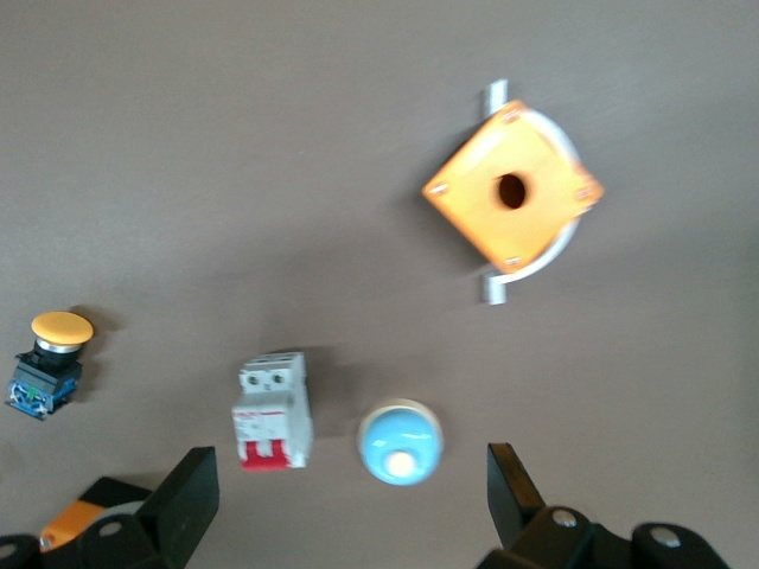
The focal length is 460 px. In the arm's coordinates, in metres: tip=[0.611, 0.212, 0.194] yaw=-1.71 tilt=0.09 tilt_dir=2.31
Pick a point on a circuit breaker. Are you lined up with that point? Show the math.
Circuit breaker: at (273, 410)
Spot straight below the gripper: (379, 317)
Offset right in the picture: about -0.067 m
Offset up in the picture: about -0.047 m
Picture right, in the arm's axes = (cos(yaw), sin(yaw)) = (cos(-1.71), sin(-1.71)) = (-0.139, -0.990)
Picture up, in the arm's axes = (-sin(yaw), cos(yaw)) = (0.990, -0.139)
Move = offset right * picture right + offset up * picture up = -0.067 * (-0.139, -0.990) + (-0.047) * (0.990, -0.139) = (-0.037, 0.073) m
New position = tip + move = (0.611, 0.212) + (-0.037, 0.073) = (0.574, 0.285) m
Length of the move = sqrt((-0.037)^2 + 0.073^2) = 0.082 m
Lined up (within 0.02 m)? 0.082 >= 0.02, so no
